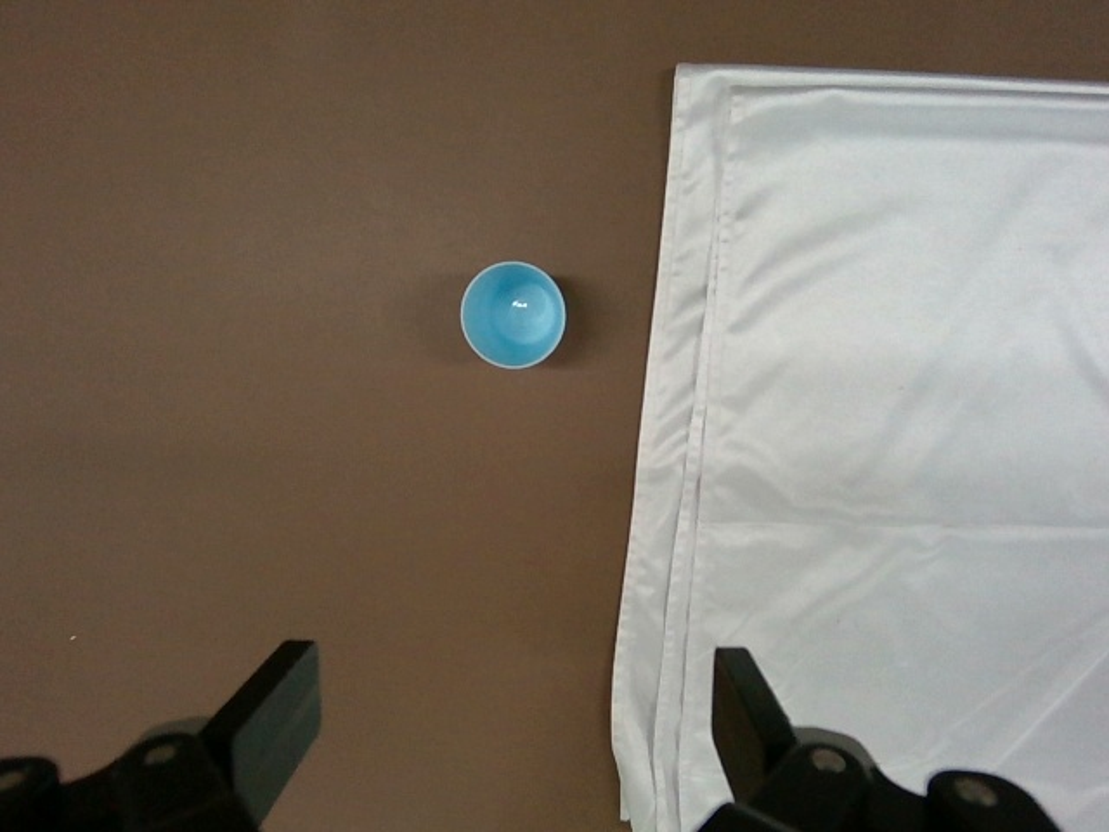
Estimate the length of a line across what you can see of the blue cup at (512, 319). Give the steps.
Physical span ≈ 8.4 cm
Endpoints: (512, 262), (512, 368)
Span in pixels = 368 - 262 = 106 px
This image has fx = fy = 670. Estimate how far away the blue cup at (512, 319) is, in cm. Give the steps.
Distance = focal length * physical span / span in pixels = 670 * 8.4 / 106 = 53.1 cm
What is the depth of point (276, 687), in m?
0.129
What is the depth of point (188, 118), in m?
0.552
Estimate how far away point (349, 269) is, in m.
0.567
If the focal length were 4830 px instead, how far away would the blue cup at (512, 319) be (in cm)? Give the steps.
Distance = focal length * physical span / span in pixels = 4830 * 8.4 / 106 = 382.8 cm
